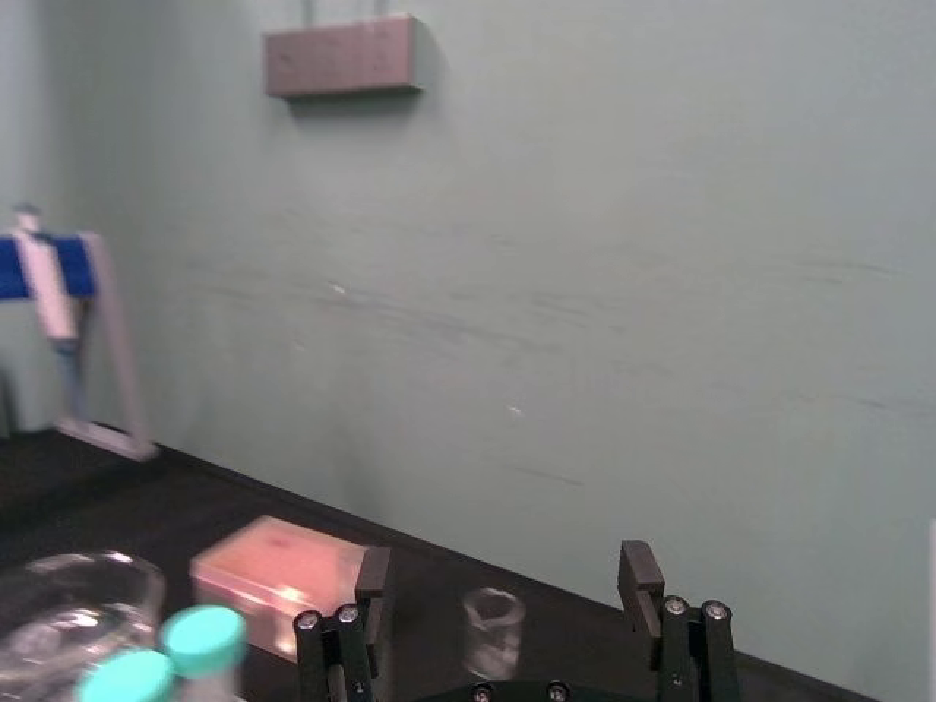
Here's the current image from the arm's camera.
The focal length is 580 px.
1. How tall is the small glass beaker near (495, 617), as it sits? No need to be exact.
Approx. 51mm
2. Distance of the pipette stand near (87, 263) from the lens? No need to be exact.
Approx. 682mm
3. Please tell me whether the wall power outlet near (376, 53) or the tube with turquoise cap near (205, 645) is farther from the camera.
The wall power outlet
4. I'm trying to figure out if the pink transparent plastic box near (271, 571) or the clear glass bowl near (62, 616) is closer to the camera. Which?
The clear glass bowl
